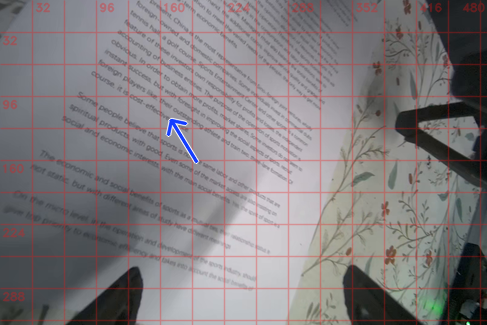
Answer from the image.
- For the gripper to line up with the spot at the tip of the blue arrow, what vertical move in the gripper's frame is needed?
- up: 5.3 centimeters
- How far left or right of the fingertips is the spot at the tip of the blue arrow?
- left: 4.0 centimeters
